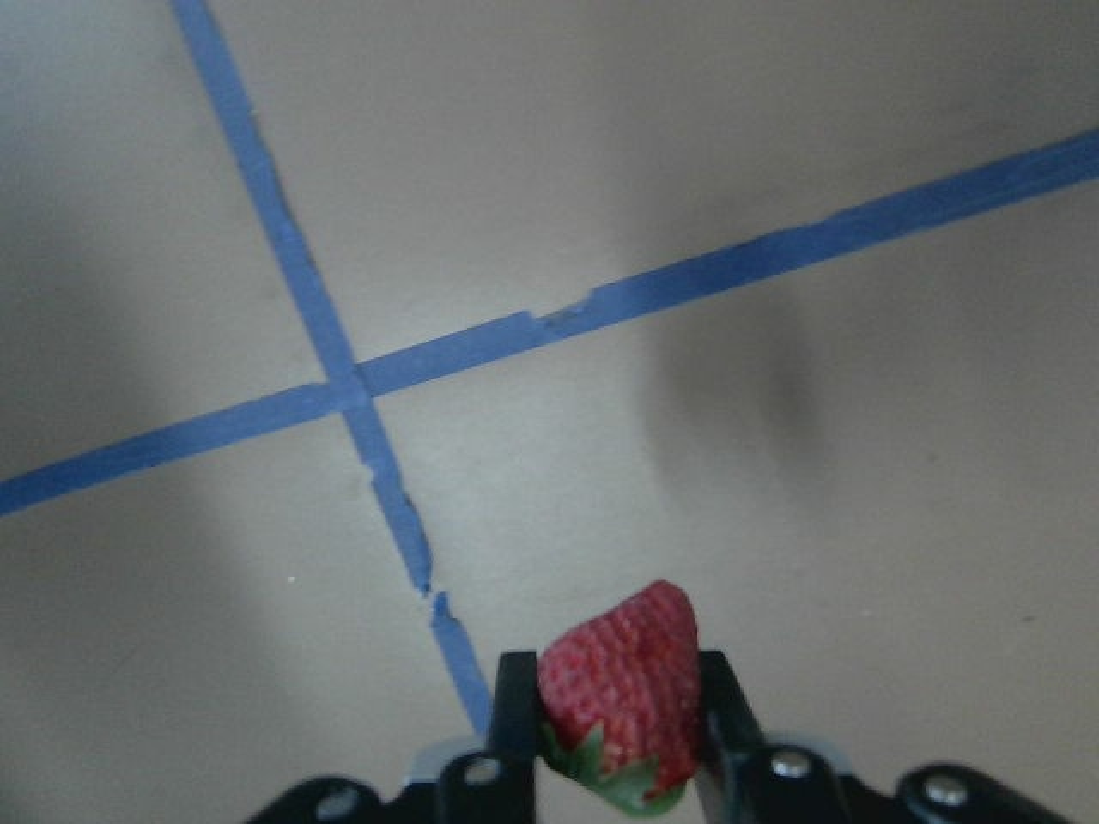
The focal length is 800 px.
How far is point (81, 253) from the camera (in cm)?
21.5
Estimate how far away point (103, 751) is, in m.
0.266
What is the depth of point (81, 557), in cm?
24.5
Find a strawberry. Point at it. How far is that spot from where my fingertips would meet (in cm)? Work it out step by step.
Where the fingertips would meet: pixel (612, 701), depth: about 16.0 cm
Strawberry: pixel (620, 673), depth: about 13.2 cm
Forward = object depth - fingertip depth = 13.2 - 16.0 = -2.8 cm
Right of the fingertips: about -0.1 cm
Down from the fingertips: about -1.5 cm
Straight-line distance = sqrt(forward^2 + right^2 + down^2) = sqrt((-2.8)^2 + (-0.1)^2 + (-1.5)^2) = 3.2 cm
